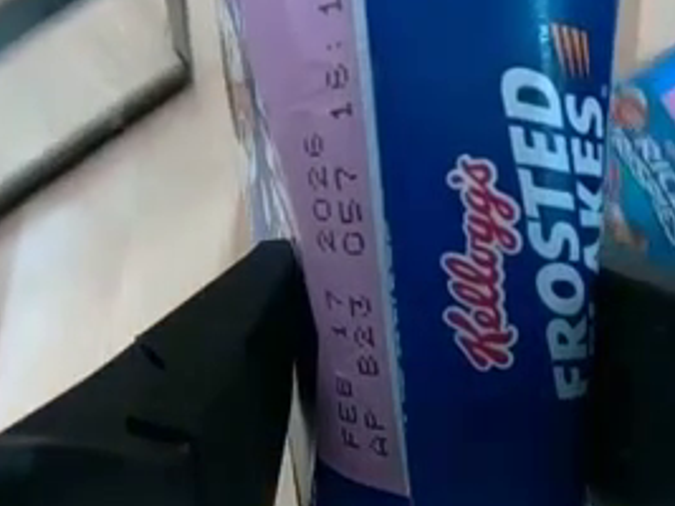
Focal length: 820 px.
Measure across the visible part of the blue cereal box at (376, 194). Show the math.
Physical span ≈ 4.0 cm
Edge pixels: (254, 203), (602, 178)
Span in the image = √((602 − 254)² + (203 − 178)²) = 349 px
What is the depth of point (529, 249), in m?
0.083
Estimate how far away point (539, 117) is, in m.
0.080
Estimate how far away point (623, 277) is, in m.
0.084
